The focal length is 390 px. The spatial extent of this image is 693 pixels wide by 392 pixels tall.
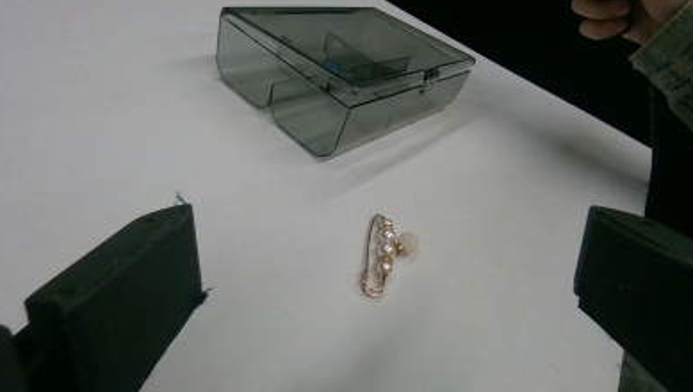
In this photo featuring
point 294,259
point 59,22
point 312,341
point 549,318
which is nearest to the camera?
point 312,341

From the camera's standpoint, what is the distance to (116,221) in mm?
175

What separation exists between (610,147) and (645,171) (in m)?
0.046

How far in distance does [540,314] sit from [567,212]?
0.126 metres

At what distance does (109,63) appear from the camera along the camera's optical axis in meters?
0.262

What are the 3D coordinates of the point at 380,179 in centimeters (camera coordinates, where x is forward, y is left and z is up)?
(26.1, -2.3, 1.1)

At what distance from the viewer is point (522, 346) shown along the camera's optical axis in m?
0.195

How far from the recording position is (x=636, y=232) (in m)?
0.070

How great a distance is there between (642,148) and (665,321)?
53.9 centimetres

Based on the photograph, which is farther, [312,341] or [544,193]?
[544,193]

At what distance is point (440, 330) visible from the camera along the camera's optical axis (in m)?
0.187

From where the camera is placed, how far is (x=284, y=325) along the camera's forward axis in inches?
6.46

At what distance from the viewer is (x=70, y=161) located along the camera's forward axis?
191 millimetres

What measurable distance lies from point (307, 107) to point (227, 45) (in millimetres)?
79

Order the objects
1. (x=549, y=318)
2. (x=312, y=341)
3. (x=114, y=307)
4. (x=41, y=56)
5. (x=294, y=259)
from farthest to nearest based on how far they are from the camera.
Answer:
(x=41, y=56), (x=549, y=318), (x=294, y=259), (x=312, y=341), (x=114, y=307)

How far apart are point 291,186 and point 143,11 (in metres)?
0.234

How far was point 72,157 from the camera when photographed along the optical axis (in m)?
0.194

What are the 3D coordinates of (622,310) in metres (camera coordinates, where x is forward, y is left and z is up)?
(0.072, -0.053, -0.022)

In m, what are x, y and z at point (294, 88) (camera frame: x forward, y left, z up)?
(0.245, 0.033, 0.068)

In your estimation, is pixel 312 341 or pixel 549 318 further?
pixel 549 318

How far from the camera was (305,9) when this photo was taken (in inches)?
12.45

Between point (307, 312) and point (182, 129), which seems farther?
point (182, 129)

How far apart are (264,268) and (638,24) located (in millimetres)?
380
